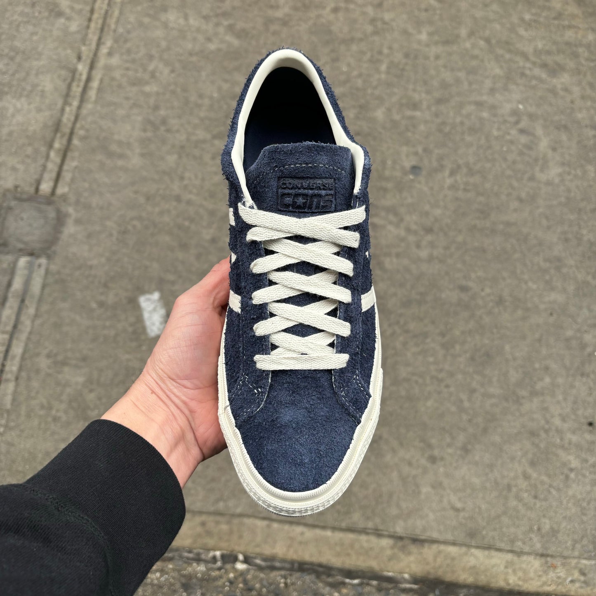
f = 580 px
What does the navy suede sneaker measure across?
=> ~3.4 inches
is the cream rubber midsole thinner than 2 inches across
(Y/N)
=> N
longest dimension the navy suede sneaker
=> ~11.5 inches
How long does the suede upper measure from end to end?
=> ~10.2 inches
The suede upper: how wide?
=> ~3.5 inches
